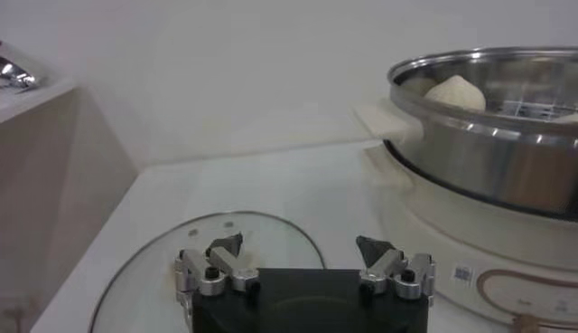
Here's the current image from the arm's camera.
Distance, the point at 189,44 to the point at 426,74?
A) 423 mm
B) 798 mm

A) 423 mm

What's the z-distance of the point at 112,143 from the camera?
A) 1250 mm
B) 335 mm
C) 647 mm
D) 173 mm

C) 647 mm

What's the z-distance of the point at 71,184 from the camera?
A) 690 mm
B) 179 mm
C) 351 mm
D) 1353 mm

A) 690 mm

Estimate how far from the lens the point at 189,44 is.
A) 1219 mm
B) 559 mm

B) 559 mm

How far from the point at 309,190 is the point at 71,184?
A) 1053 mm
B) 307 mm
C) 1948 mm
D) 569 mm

D) 569 mm

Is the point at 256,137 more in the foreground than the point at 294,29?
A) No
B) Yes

A) No

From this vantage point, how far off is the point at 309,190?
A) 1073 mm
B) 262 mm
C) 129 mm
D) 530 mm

D) 530 mm

